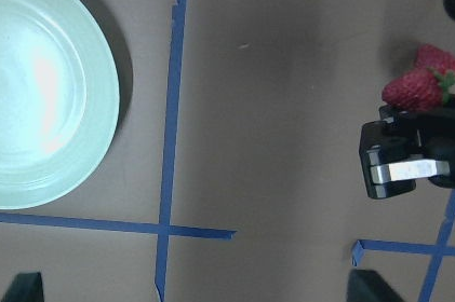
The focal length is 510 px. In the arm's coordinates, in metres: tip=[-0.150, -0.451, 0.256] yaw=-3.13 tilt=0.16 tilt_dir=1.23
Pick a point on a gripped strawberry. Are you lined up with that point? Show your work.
Gripped strawberry: pixel (416, 92)
Where the gripper would land: (195, 99)
Error right in the image ≈ 0.133 m
Error up in the image ≈ 0.022 m
Image right, in the arm's axes = (cos(yaw), sin(yaw)) = (cos(-3.13), sin(-3.13)) = (-1.000, -0.012)
Image up, in the arm's axes = (-sin(yaw), cos(yaw)) = (0.012, -1.000)
Move = error right * image right + error up * image up = 0.133 * (-1.000, -0.012) + 0.022 * (0.012, -1.000) = (-0.133, -0.024) m
Goal = tip + move = (-0.150, -0.451) + (-0.133, -0.024) = (-0.283, -0.475) m
Distance to move = sqrt((-0.133)^2 + (-0.024)^2) = 0.135 m
Lined up (within 0.02 m)? 0.135 >= 0.02, so no
